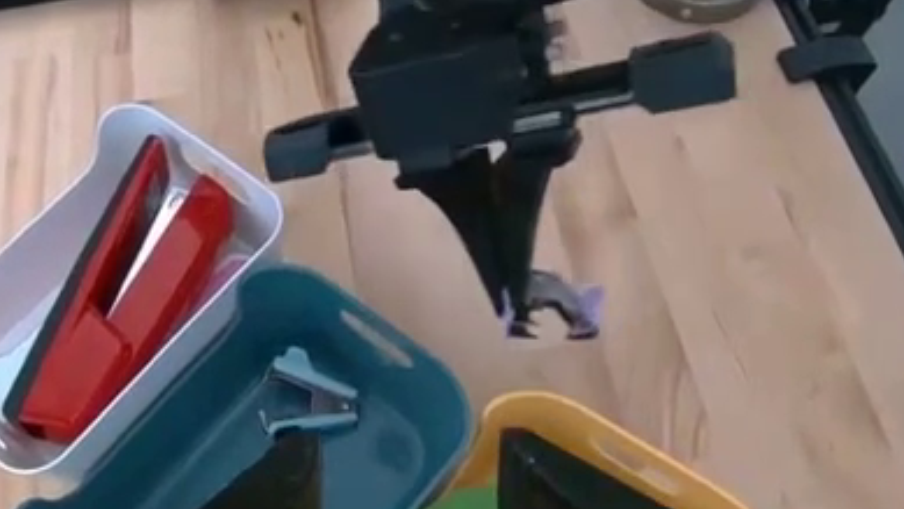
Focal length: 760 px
Estimate the left/right move needed to align the gripper with the red stapler at (119, 280). Give it in cm.
Answer:
left by 13.4 cm
How far in front of the end effector tip, along its axis, is the red stapler at (119, 280), in cm?
Answer:
29.6 cm
